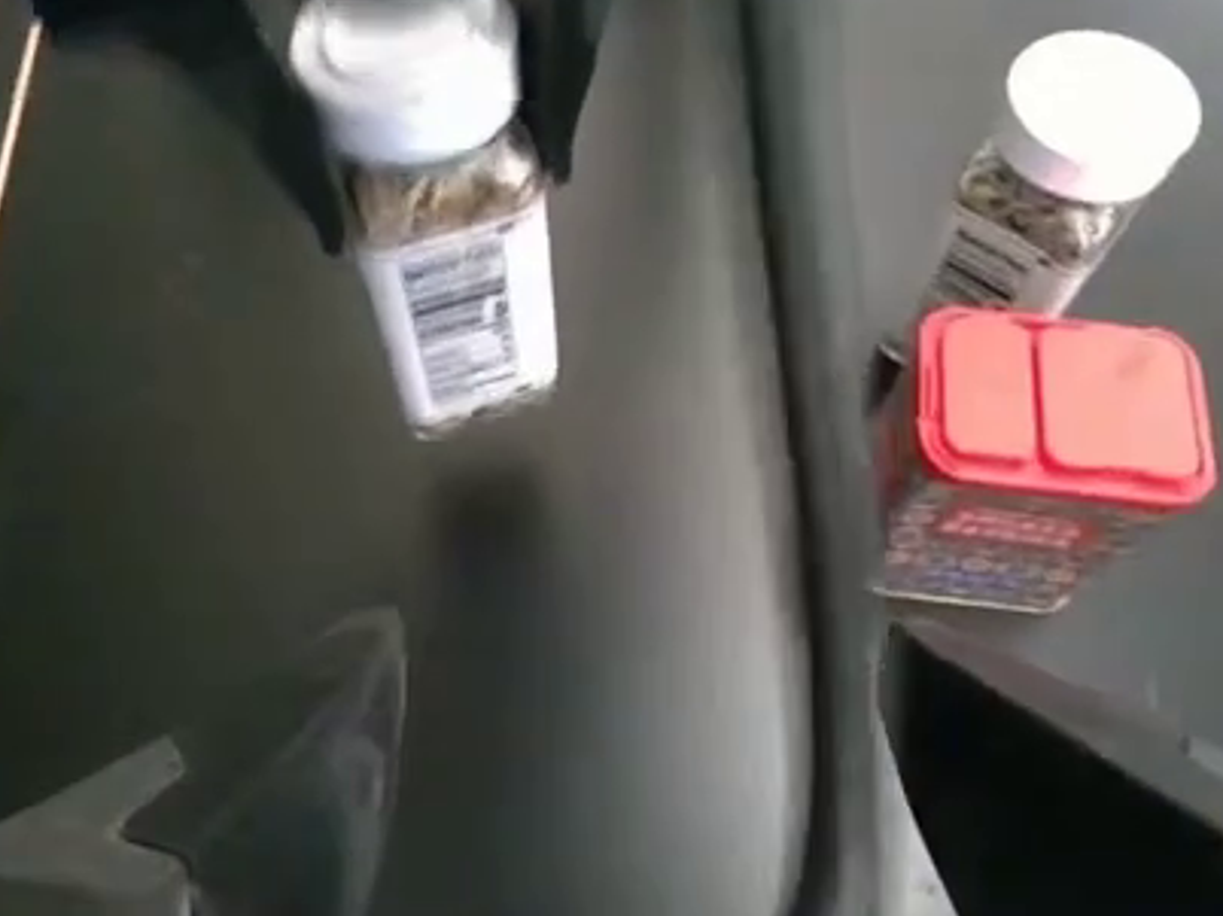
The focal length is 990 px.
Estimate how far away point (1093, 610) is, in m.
0.30
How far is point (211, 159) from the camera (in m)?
0.40
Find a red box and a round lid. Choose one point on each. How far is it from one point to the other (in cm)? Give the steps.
Red box: pixel (1041, 427), depth: about 23.5 cm
Round lid: pixel (1102, 101), depth: about 24.4 cm
Gap in the image plane: about 8.4 cm
Depth gap = 24.4 - 23.5 = 0.9 cm
Distance = sqrt(gap in the image plane^2 + depth gap^2) = sqrt(8.4^2 + 0.9^2) = 8.4 cm
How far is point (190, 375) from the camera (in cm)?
35.3
